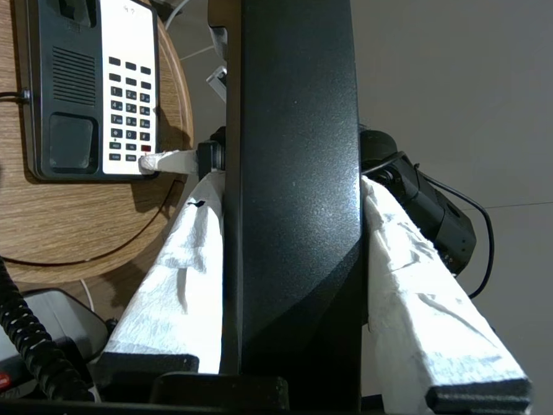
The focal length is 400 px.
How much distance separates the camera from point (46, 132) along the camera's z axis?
37.9cm

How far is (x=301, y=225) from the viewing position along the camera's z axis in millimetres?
95

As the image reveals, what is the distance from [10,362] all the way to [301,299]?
77.8 cm

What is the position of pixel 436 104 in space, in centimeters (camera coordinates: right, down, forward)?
(33.3, -21.5, 85.6)

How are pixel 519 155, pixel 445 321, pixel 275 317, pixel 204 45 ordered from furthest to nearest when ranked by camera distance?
pixel 204 45
pixel 519 155
pixel 275 317
pixel 445 321

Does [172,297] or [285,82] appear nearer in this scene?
[172,297]

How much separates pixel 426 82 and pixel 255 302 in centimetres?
87.9

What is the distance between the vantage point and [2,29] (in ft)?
1.239

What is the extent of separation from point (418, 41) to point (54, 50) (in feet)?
2.403

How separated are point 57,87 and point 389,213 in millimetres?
392

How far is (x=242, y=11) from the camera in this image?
104 mm

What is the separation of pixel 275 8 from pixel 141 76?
16.08 inches

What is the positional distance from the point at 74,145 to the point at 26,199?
2.86 inches

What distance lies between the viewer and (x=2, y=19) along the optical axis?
380mm

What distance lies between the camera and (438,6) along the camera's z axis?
32.77 inches

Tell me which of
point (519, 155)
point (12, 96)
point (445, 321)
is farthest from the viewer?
point (519, 155)

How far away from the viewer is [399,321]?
7.4cm

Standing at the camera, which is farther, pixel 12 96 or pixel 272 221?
pixel 12 96

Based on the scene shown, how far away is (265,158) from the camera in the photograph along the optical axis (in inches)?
3.83

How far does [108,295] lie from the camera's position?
3.790 ft

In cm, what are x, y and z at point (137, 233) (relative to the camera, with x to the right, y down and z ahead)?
(-17.7, 3.3, 49.9)

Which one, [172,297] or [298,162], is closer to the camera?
[172,297]

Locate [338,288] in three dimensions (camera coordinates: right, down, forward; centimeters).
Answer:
(1.4, 1.9, 9.4)
